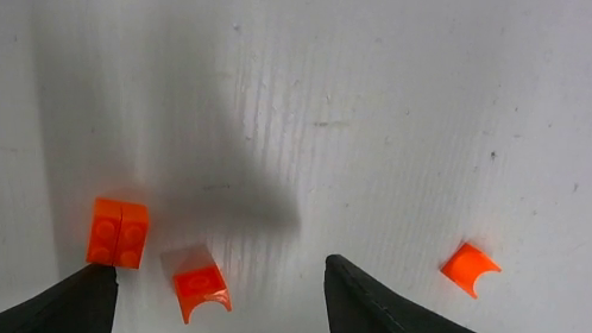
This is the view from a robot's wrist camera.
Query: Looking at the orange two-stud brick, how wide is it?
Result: 1.6 centimeters
